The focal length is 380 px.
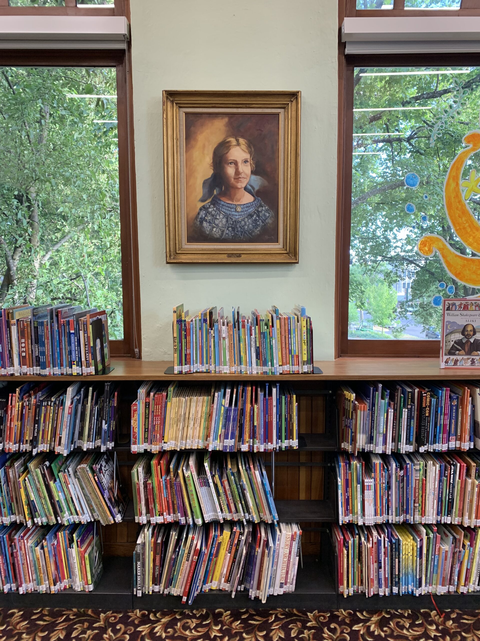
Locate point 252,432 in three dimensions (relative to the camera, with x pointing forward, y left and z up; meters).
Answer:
(1.75, -0.06, -0.51)

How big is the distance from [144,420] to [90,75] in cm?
182

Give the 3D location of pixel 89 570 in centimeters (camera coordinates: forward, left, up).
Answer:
(182, 71, -119)

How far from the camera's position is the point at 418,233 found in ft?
6.95

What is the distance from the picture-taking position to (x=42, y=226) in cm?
212

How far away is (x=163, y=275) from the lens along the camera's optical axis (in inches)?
79.2

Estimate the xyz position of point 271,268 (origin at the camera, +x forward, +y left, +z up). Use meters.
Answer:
(2.01, -0.17, 0.27)

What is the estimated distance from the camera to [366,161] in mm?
2090

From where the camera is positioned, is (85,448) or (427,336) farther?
(427,336)

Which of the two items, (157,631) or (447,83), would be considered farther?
(447,83)

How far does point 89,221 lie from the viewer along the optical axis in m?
2.11

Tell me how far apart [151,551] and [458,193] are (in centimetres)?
241

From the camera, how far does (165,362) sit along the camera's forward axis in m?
2.00

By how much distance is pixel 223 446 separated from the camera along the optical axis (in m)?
1.75

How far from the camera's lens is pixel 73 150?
2.07m

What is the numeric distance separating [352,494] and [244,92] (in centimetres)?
200

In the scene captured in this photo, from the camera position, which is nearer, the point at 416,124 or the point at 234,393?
the point at 234,393

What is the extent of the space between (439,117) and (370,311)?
110 cm

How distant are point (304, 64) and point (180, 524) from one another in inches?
91.7

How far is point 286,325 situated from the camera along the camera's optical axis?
1.70 meters

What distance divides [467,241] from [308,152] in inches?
39.7
